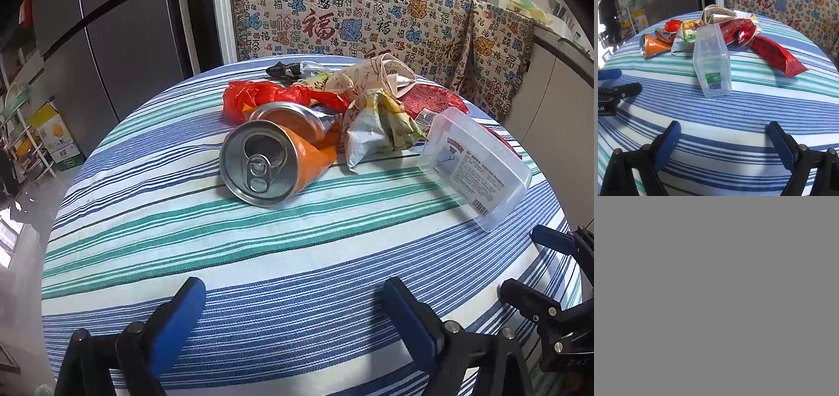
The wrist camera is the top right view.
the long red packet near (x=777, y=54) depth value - 139 millimetres
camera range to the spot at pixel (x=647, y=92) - 151 millimetres
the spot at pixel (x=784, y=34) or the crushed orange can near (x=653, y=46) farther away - The spot at pixel (x=784, y=34)
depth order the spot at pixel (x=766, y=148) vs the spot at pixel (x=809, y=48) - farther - The spot at pixel (x=809, y=48)
